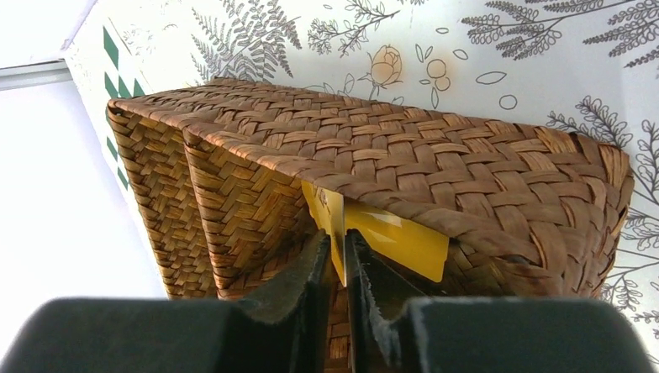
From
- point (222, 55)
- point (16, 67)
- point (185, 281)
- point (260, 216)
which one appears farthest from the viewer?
point (16, 67)

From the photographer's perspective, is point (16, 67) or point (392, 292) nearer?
point (392, 292)

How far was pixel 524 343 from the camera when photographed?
30 mm

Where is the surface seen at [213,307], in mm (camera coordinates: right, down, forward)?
(-11, 11, 34)

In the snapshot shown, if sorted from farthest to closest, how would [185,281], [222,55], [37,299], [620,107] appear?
[37,299] > [185,281] > [222,55] > [620,107]

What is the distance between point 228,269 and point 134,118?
0.352 feet

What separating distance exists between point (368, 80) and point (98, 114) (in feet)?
1.810

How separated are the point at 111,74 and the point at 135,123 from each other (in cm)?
29.2

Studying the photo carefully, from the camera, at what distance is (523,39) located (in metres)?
0.122

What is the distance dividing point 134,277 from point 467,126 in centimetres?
81.5

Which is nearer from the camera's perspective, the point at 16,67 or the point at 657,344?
the point at 657,344

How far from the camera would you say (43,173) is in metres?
0.664

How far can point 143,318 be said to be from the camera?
1.29 inches

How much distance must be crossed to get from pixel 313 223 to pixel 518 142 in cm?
13.2

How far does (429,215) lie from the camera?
0.090m

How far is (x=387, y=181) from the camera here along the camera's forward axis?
10.5cm

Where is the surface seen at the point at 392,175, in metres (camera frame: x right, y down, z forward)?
(0.019, -0.003, 0.107)

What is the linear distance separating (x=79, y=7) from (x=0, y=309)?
541 millimetres

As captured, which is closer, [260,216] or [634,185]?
[634,185]

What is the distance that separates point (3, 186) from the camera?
628 mm

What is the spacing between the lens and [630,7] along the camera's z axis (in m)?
0.100

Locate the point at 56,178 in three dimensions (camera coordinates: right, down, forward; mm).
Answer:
(-501, -15, 676)

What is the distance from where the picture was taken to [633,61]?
0.338 ft
